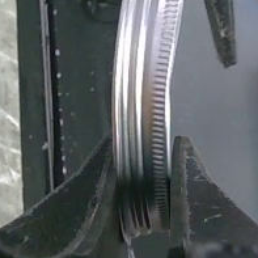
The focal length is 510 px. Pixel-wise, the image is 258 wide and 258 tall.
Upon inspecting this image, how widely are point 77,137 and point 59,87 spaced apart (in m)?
0.047

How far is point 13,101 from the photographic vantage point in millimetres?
426

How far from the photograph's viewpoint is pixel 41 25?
45.6 centimetres

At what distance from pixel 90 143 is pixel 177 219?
38.4 centimetres

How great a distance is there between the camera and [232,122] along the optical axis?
0.609 meters

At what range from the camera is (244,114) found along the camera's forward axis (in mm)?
629

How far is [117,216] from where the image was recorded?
0.088 m

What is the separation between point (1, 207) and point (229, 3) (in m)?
0.325

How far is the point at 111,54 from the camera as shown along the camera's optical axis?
0.495 metres

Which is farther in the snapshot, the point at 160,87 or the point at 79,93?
the point at 79,93

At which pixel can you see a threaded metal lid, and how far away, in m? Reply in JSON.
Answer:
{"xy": [140, 96], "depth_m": 0.110}

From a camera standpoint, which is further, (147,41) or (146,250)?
(147,41)

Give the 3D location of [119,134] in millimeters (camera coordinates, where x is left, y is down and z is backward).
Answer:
(2, 1, -112)

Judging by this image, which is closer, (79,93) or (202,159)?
(79,93)

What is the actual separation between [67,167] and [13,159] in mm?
50

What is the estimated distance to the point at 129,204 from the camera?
0.308 feet

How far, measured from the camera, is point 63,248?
0.073m

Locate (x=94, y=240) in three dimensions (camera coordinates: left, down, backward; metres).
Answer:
(0.005, 0.016, -0.075)
